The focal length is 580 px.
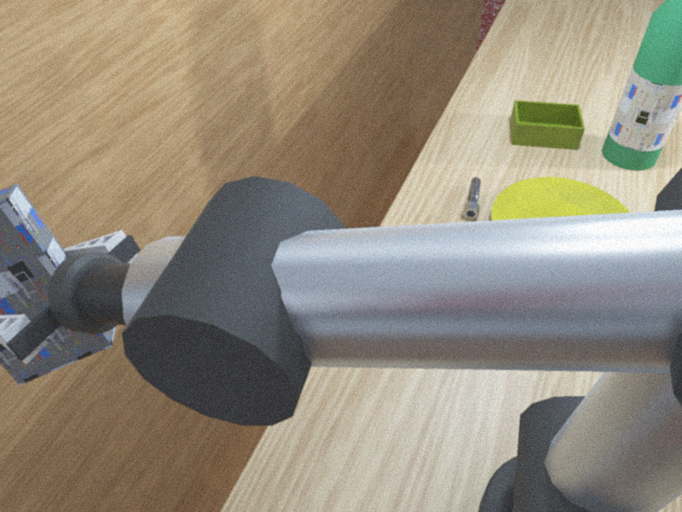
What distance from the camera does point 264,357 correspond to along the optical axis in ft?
0.998

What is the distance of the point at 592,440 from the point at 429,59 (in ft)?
8.414

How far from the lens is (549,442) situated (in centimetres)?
47.7

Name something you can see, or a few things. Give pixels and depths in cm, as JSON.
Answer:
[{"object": "tray", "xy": [546, 131], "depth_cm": 98.0}, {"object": "bolt", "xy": [472, 201], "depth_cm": 87.0}]

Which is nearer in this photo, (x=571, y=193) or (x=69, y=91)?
(x=69, y=91)

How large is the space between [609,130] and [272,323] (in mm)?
843

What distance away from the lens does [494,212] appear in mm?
867

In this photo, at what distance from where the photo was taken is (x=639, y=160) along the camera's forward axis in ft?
3.076

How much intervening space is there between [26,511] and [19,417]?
0.558ft

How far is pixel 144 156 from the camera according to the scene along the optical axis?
2.853ft

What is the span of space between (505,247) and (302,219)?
127 millimetres

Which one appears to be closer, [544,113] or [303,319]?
[303,319]

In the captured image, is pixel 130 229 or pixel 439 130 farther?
pixel 439 130

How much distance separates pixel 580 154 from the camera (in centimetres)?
98.7

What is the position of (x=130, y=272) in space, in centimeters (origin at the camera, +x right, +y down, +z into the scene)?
(-13.8, 1.1, 37.8)

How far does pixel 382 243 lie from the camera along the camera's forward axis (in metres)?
0.322

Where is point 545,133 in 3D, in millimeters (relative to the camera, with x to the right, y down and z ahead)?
(347, -208, 983)

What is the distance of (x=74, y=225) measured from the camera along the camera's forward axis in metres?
0.776
